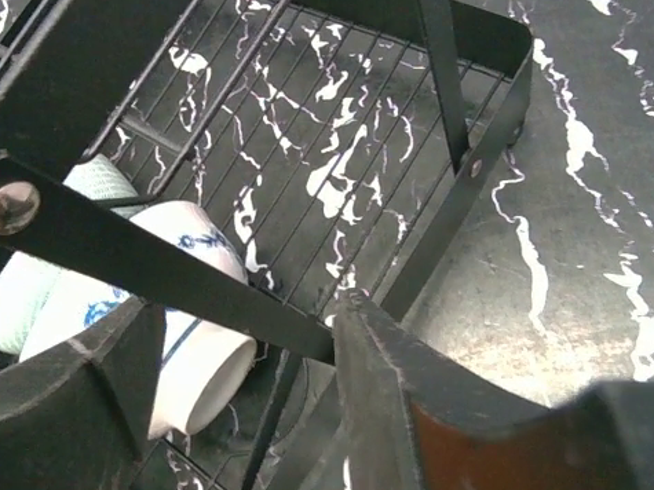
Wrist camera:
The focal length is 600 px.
Under 6 cm from the camera, the spot at 114,311? Answer in JSON. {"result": false}
What's the camera-distance offset of the spot at 141,160 beyond the spot at 353,253? Report lengths in centimetres. Answer in JSON. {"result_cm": 5.8}
What is the distance between the camera and the spot at 501,3? Report lengths in centimetres. Answer in JSON. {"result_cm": 33.6}
quick q: the spot at 18,410 under 10 cm from the cam? Answer in JSON. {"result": true}
Compute the depth of the spot at 212,299 in camera coordinates. Report lengths in centimetres. Answer in JSON. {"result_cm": 13.9}
Tell me the distance from the viewpoint to the spot at 280,207. Report lengths in centimetres. Answer in JSON. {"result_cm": 33.8}
Could you work out the distance between the spot at 18,410 and the spot at 280,207? Report lengths in centimetres. Answer in JSON. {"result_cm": 27.1}
